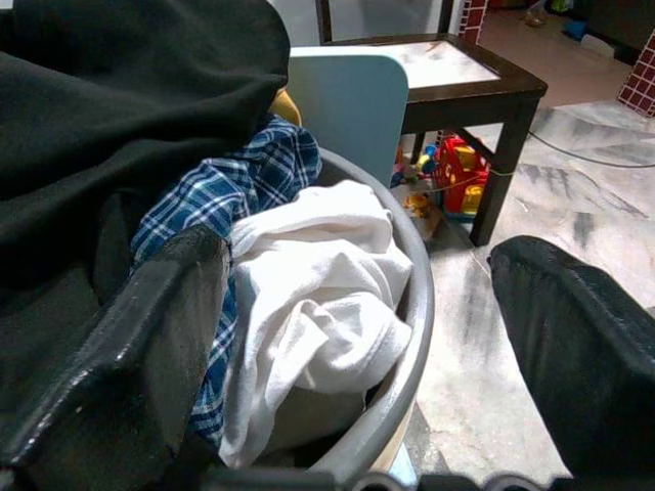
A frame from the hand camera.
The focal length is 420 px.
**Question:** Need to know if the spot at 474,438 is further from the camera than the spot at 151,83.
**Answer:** Yes.

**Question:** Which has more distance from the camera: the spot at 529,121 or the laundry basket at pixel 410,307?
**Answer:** spot at 529,121

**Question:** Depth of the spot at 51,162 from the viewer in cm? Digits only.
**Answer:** 16.4

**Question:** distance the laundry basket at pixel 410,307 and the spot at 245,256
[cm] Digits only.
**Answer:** 9.4

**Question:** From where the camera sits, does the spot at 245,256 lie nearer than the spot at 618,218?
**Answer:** Yes.

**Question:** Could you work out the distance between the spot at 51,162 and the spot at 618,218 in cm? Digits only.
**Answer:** 132.6

